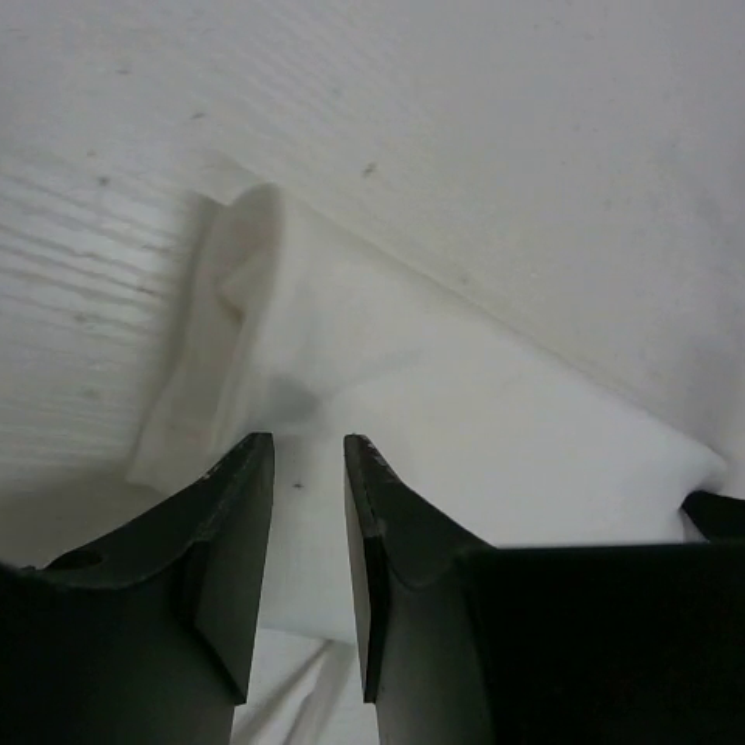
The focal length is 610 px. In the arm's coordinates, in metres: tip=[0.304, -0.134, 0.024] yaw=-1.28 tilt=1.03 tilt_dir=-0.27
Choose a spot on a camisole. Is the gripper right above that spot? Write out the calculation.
Camisole: pixel (460, 421)
Spot straight below the gripper: (274, 442)
Offset right in the image ≈ 0.077 m
Offset up in the image ≈ -0.001 m
Image right, in the arm's axes = (cos(yaw), sin(yaw)) = (cos(-1.28), sin(-1.28)) = (0.287, -0.958)
Image up, in the arm's axes = (-sin(yaw), cos(yaw)) = (0.958, 0.287)
Move = offset right × image right + offset up × image up = 0.077 × (0.287, -0.958) + (-0.001) × (0.958, 0.287) = (0.021, -0.074) m
New position = tip + move = (0.304, -0.134) + (0.021, -0.074) = (0.325, -0.208) m
Distance to move = √(0.021² + (-0.074)²) = 0.077 m
Lined up (within 0.02 m)? 0.077 ≥ 0.02, so no
